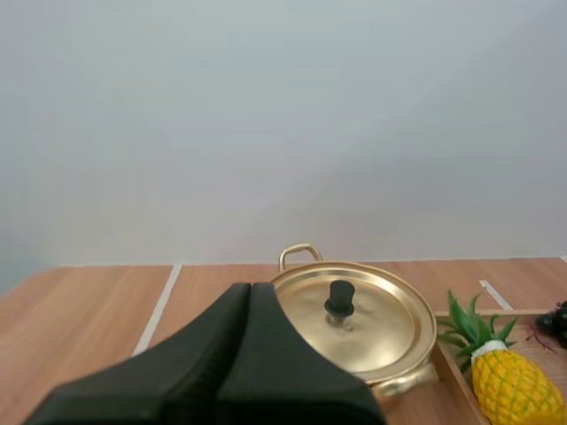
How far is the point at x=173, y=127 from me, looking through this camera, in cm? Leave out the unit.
44.4
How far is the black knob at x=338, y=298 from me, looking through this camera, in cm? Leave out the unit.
31.1
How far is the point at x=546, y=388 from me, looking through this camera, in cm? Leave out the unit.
25.8
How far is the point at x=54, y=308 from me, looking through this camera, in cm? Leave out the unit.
43.9
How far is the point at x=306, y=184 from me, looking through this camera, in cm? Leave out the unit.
48.6
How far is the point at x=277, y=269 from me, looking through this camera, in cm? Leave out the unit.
52.5
